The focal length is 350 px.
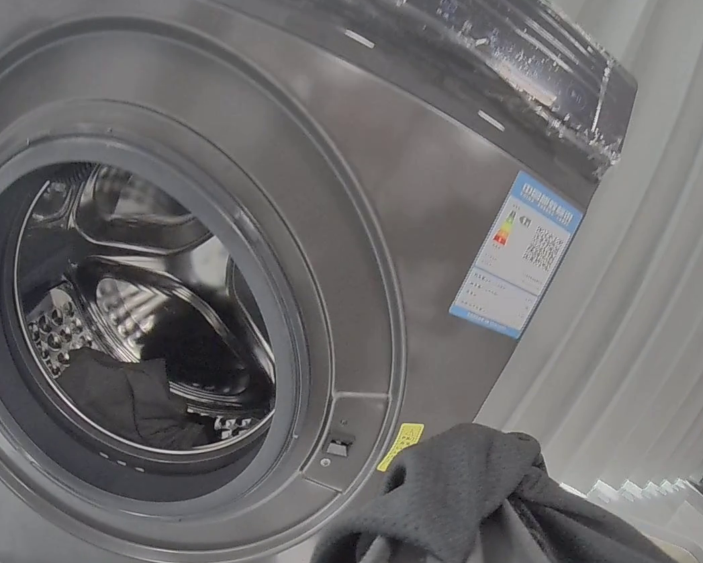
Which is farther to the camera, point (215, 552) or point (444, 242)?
point (215, 552)

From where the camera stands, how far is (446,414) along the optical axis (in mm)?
257

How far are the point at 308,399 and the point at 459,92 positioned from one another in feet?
0.76

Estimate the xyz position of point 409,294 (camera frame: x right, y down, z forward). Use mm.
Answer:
(38, 9, 229)

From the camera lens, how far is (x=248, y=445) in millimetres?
322

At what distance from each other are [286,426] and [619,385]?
1.05 metres

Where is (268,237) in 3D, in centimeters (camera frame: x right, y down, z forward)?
(-5.2, -2.7, 22.2)

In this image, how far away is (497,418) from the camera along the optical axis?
2.660 feet

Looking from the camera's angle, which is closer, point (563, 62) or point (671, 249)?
point (563, 62)

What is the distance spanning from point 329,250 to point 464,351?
12.0 centimetres

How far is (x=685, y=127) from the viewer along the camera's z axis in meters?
0.59

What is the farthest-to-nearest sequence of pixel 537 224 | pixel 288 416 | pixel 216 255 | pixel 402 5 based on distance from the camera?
pixel 216 255 → pixel 288 416 → pixel 537 224 → pixel 402 5

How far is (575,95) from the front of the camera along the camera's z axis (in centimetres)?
18.6

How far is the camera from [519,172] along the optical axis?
0.21 metres

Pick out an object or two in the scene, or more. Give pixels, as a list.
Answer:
- bunched garment (472, 484)

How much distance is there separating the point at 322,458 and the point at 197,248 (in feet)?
1.17

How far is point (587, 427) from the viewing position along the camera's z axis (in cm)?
87.2

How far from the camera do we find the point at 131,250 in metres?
0.51
